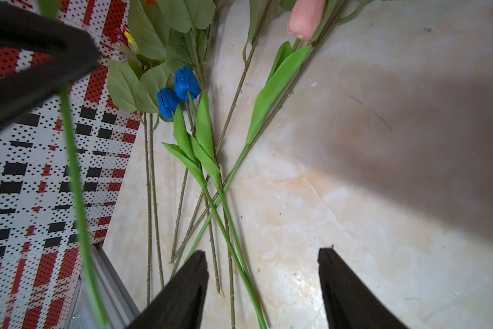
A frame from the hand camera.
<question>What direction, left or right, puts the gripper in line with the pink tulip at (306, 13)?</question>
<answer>right</answer>
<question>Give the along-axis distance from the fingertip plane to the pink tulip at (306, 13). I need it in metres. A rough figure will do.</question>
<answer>about 0.16m</answer>
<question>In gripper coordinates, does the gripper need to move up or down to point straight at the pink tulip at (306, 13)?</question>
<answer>up</answer>
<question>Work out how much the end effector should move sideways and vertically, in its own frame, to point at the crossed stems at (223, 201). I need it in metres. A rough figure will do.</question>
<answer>left: 0.05m, down: 0.06m</answer>
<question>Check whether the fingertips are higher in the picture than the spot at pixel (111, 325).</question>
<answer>yes</answer>
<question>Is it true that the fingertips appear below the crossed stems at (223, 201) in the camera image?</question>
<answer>yes</answer>
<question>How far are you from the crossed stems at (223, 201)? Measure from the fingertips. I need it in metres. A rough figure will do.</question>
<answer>about 0.15m</answer>
